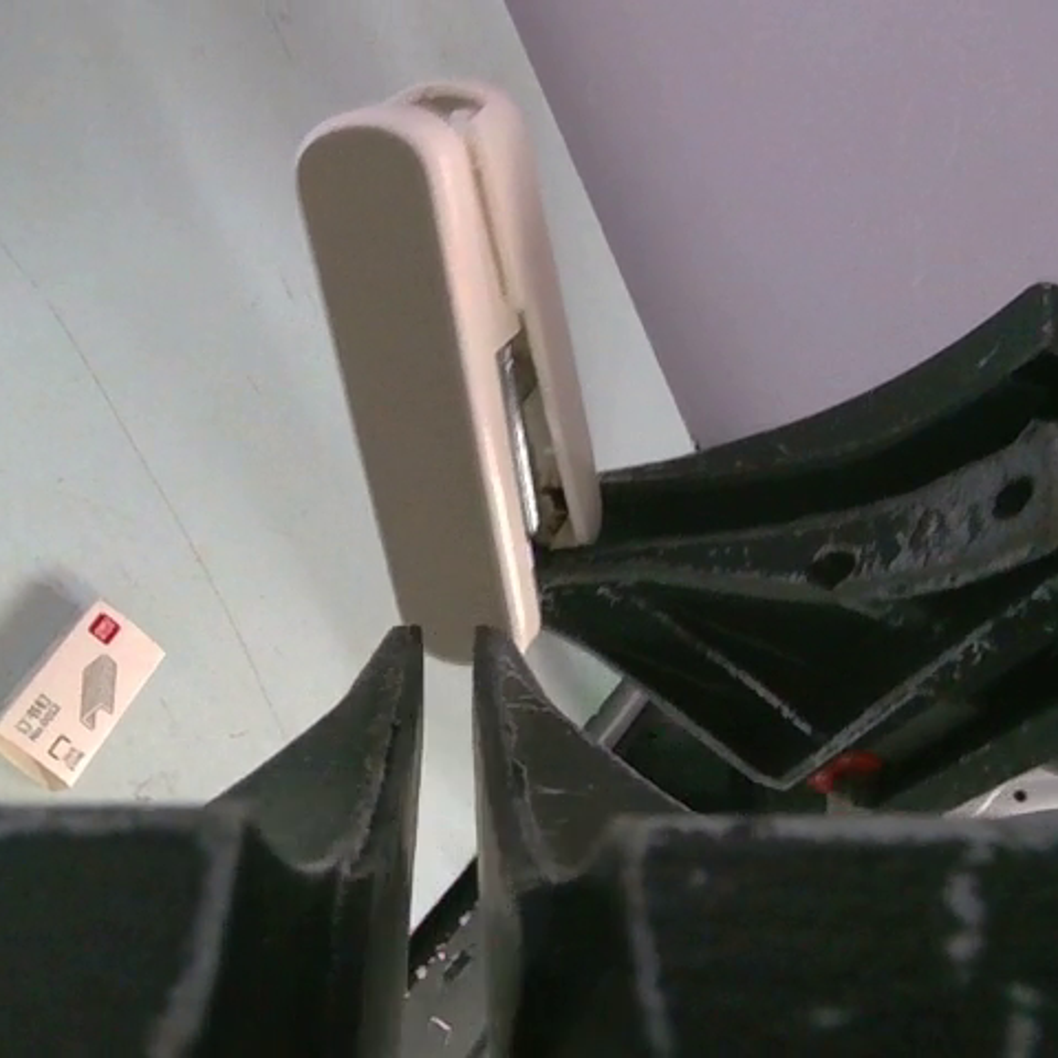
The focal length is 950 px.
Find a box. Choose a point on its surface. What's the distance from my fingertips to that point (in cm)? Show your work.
Where the fingertips would meet: at (445, 644), depth ~ 14.9 cm
Box: at (47, 732), depth ~ 28.5 cm
Ahead = object depth - fingertip depth = 28.5 - 14.9 = 13.6 cm
Right of the fingertips ~ -12.3 cm
Down from the fingertips ~ 4.3 cm
Straight-line distance = sqrt(ahead**2 + right**2 + down**2) = sqrt(13.6**2 + (-12.3)**2 + 4.3**2) = 18.8 cm
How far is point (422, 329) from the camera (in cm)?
15.4
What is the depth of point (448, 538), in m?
0.17
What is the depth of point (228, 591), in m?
0.37
